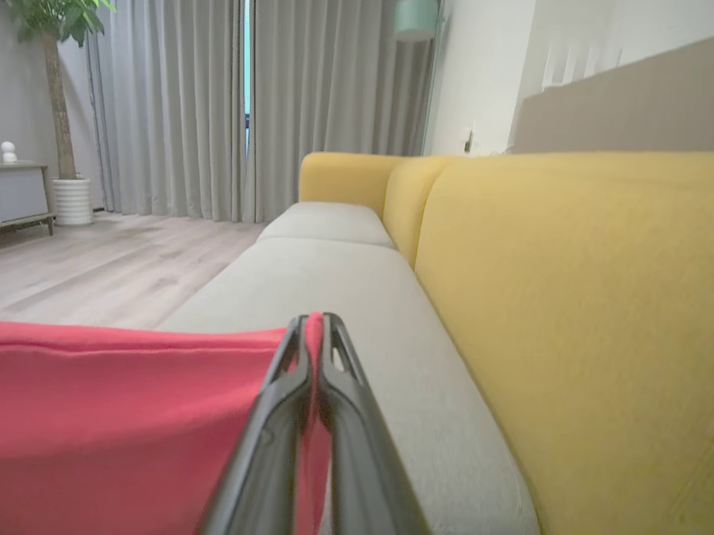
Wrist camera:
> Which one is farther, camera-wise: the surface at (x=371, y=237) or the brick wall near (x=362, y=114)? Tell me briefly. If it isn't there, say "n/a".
n/a
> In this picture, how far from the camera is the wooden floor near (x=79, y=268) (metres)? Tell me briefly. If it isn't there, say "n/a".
The distance from the camera to the wooden floor near (x=79, y=268) is 1.80 m.
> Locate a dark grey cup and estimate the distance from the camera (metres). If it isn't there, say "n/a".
n/a
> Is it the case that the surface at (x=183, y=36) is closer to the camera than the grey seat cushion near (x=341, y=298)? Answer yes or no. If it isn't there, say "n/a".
no
